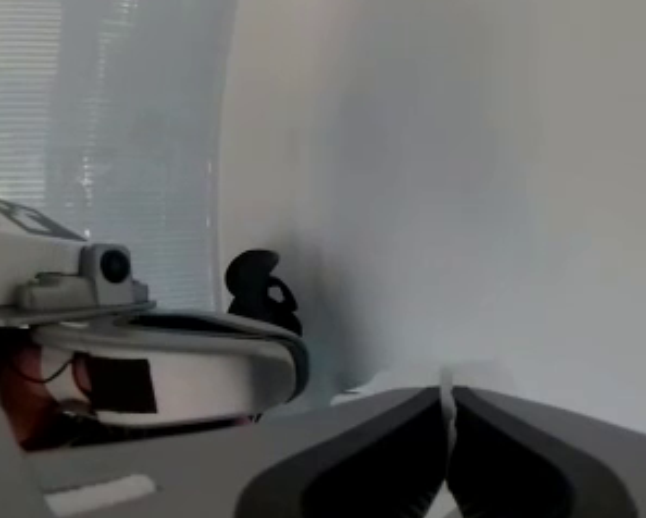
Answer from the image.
Can you tell how far point (575,112) is from the camera?
A. 32 cm
B. 18 cm
A
If you stretched a string from point (466,233) straight to point (418,199), how long would it be?
A. 7 cm
B. 15 cm
B
If I'm looking through this camera, how far away is point (466,233)?
A. 15 cm
B. 28 cm
C. 8 cm
D. 54 cm
D
So is point (301,244) further from the camera than 50 cm, would you say?
A. Yes
B. No
A
From where the camera is, is point (175,173) the more distant one compared to point (418,199)?
A. No
B. Yes
B
Compute the depth of point (309,310) in camera coordinates.
A. 269 cm
B. 123 cm
B
